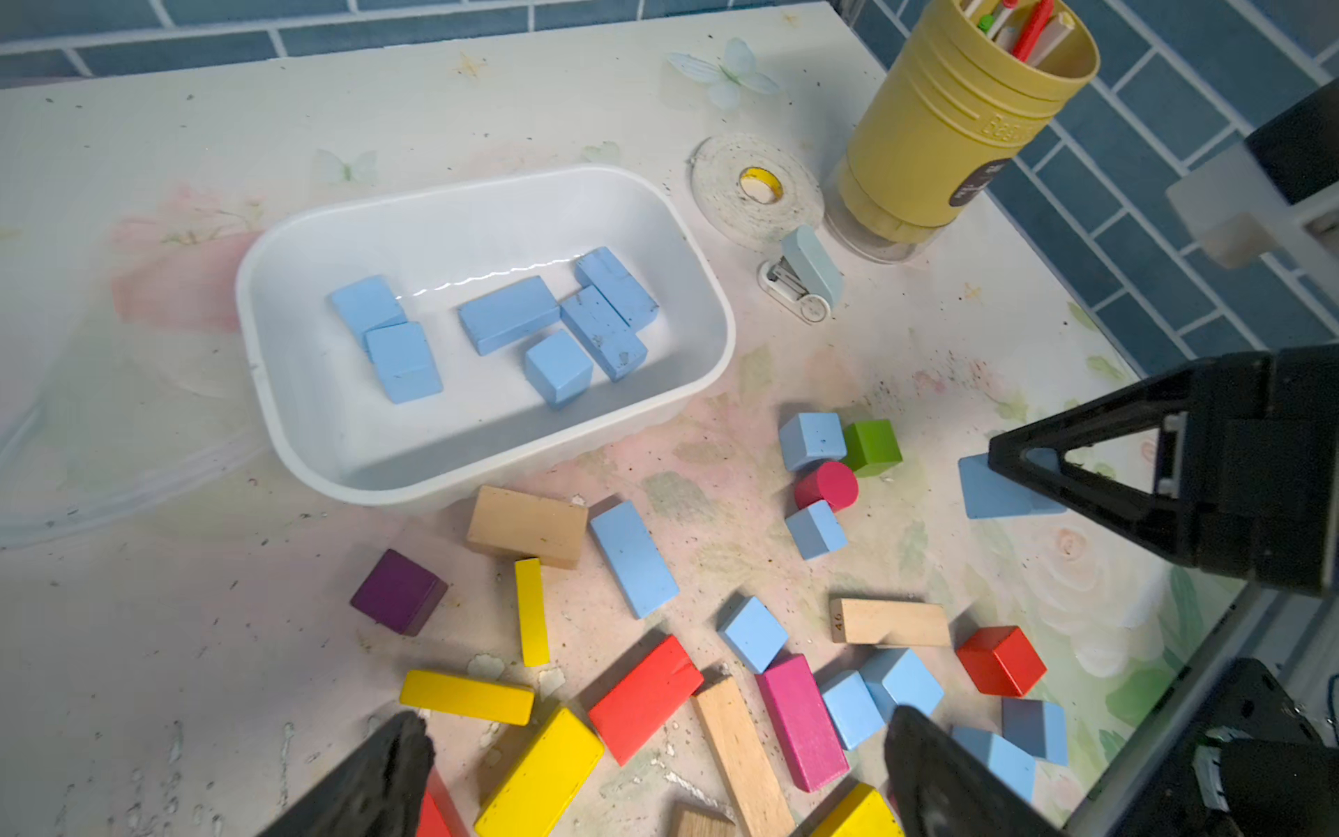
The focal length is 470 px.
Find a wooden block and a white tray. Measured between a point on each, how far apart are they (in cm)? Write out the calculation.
Wooden block: pixel (518, 524), depth ≈ 25.1 cm
White tray: pixel (453, 242), depth ≈ 30.0 cm
Offset in the image plane ≈ 17.1 cm
Depth offset = 30.0 - 25.1 = 4.9 cm
Total distance = sqrt(offset in the image plane^2 + depth offset^2) = sqrt(17.1^2 + 4.9^2) = 17.8 cm
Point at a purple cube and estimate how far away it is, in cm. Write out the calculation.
Position in the image: (402, 591)
Opposite edges: (370, 574), (429, 614)
Size in the image = sqrt((429 - 370)^2 + (614 - 574)^2) = 71 px
Actual size ≈ 3.4 cm
Depth = focal length * actual size / size in the image = 470 * 3.4 / 71 = 22.5 cm
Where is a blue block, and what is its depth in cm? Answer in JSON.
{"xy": [621, 533], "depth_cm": 27.6}
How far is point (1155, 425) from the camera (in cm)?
15.9
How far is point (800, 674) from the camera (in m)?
0.27
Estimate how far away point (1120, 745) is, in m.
0.32
